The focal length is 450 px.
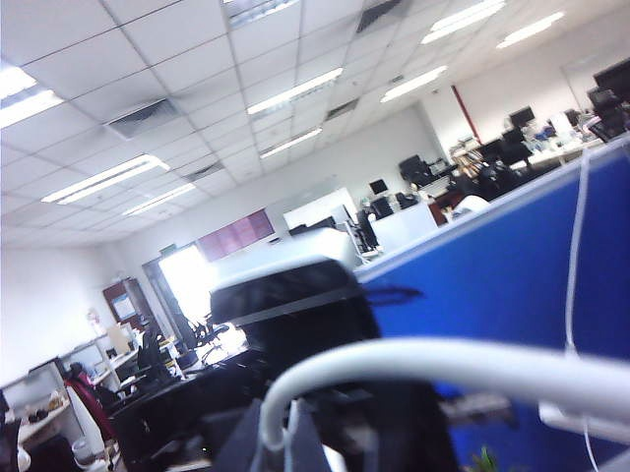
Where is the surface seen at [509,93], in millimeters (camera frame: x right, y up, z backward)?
(2627, 1961, -6268)

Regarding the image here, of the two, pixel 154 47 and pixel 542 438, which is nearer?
pixel 542 438

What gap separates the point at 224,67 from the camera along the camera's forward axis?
3476 millimetres

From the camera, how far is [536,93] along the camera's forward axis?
6.19 m

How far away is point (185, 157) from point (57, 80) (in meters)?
2.33

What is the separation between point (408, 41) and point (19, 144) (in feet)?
12.01

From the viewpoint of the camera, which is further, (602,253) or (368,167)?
(368,167)

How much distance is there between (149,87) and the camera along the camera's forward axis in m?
3.25

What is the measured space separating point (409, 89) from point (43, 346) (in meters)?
5.53

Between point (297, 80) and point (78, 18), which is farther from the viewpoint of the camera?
point (297, 80)

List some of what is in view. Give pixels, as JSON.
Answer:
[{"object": "cable", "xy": [443, 369]}]

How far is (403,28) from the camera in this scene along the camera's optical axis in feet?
14.01

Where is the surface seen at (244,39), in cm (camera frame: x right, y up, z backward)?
(-54.5, 139.4, -321.6)

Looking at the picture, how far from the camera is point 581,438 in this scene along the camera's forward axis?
735 millimetres

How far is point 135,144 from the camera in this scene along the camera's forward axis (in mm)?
4088

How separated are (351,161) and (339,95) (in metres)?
1.27

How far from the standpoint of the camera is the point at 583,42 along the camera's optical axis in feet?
19.98

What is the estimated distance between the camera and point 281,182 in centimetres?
657.1
